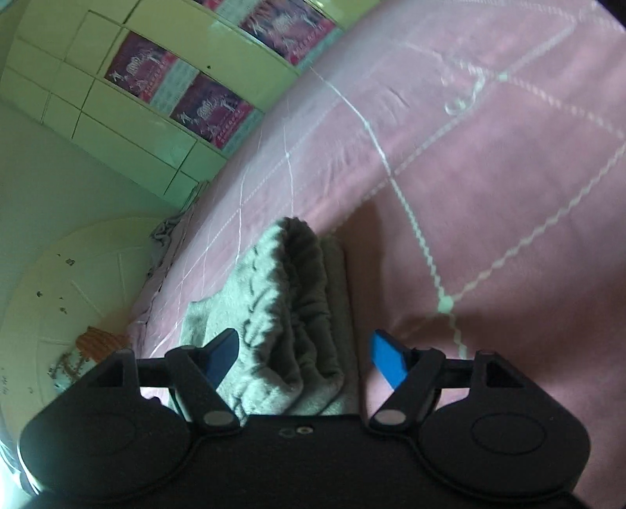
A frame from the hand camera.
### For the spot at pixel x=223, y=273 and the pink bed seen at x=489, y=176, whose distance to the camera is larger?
The spot at pixel x=223, y=273

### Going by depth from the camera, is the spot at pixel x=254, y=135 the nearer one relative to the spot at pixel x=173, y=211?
Yes

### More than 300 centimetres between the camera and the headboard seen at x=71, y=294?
No

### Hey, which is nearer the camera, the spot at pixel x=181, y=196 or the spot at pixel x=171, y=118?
The spot at pixel x=171, y=118

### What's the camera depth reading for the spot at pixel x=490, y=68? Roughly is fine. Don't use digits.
Seventeen centimetres

